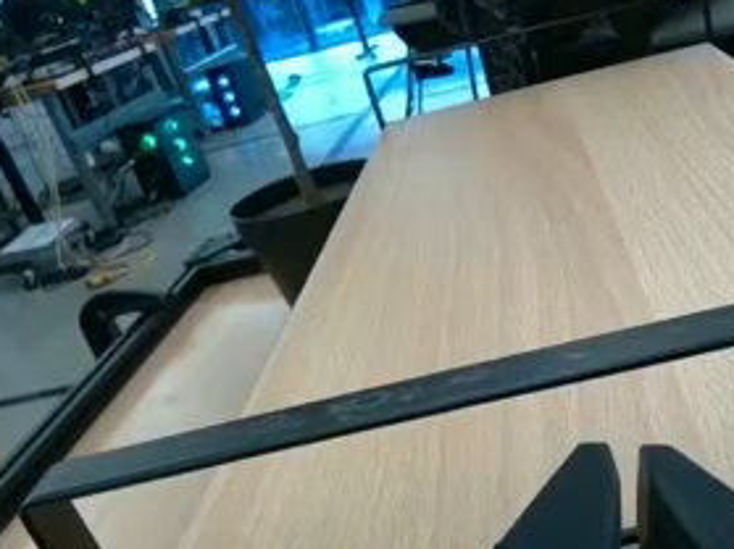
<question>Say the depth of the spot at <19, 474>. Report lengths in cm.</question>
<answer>about 57.5 cm</answer>
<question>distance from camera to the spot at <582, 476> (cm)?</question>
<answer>about 8.9 cm</answer>
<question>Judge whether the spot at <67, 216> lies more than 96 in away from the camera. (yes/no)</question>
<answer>yes</answer>
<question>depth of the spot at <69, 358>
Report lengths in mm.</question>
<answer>about 3420 mm</answer>
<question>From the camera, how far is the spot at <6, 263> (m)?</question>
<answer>about 4.544 m</answer>
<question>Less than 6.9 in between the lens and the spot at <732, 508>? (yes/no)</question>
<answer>yes</answer>
